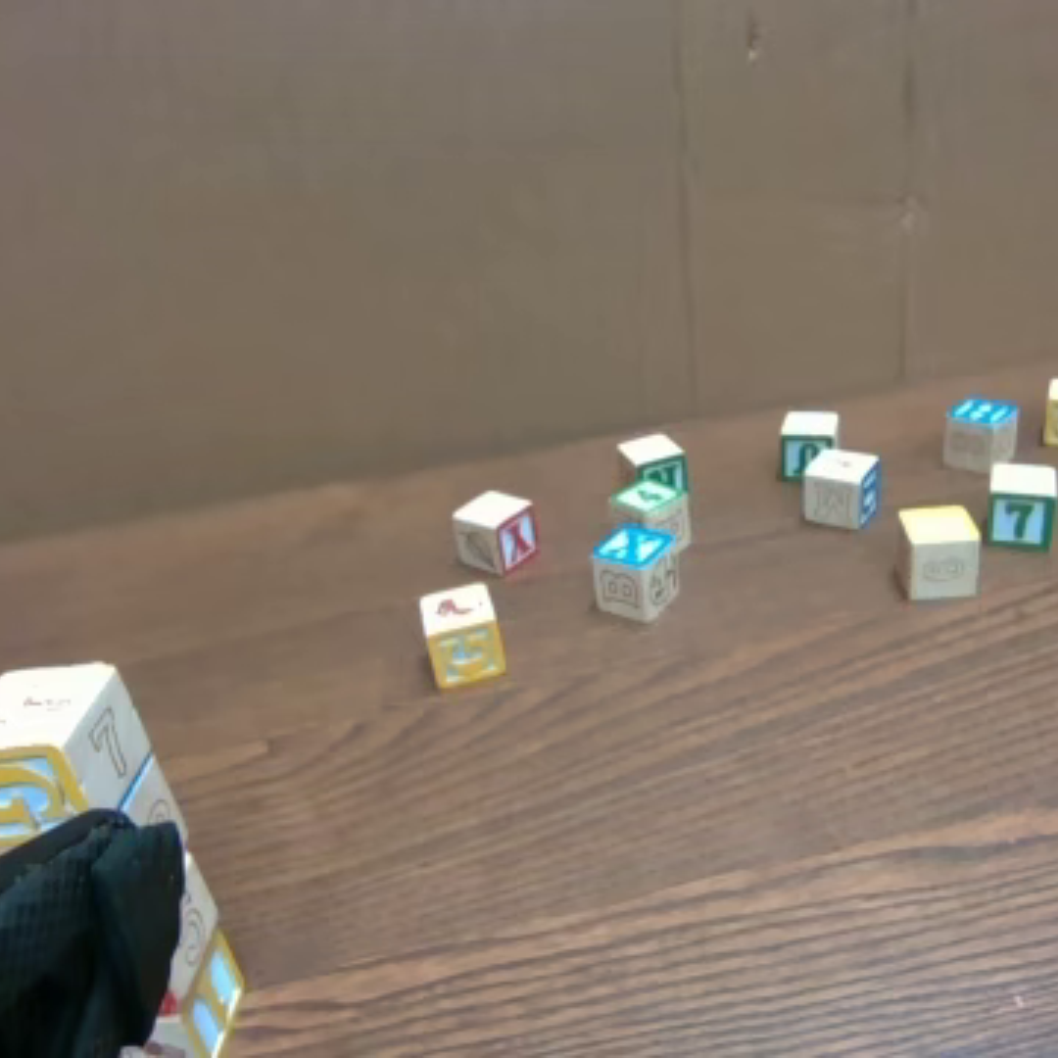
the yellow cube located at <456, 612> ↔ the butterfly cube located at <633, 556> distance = 8.3 centimeters
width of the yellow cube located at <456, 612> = 3.1 centimeters
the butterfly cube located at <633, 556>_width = 3.8 centimeters
